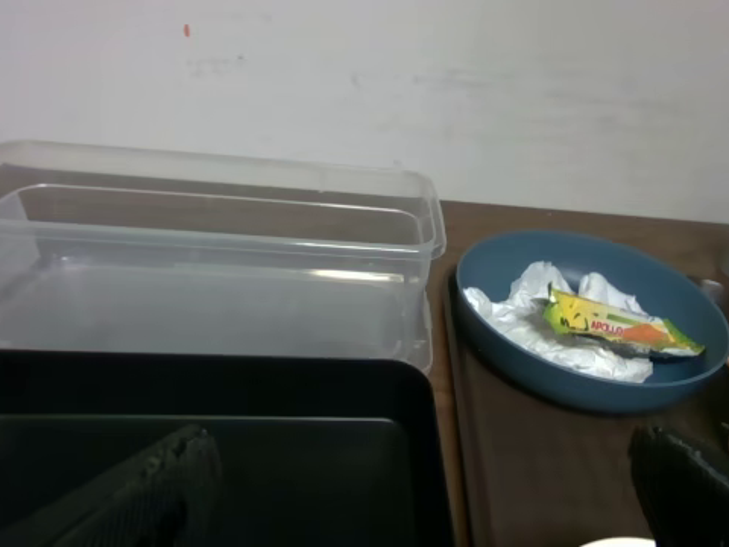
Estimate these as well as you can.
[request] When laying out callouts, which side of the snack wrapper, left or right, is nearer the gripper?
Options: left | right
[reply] left
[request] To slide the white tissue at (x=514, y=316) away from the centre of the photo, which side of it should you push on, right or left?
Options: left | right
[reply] left
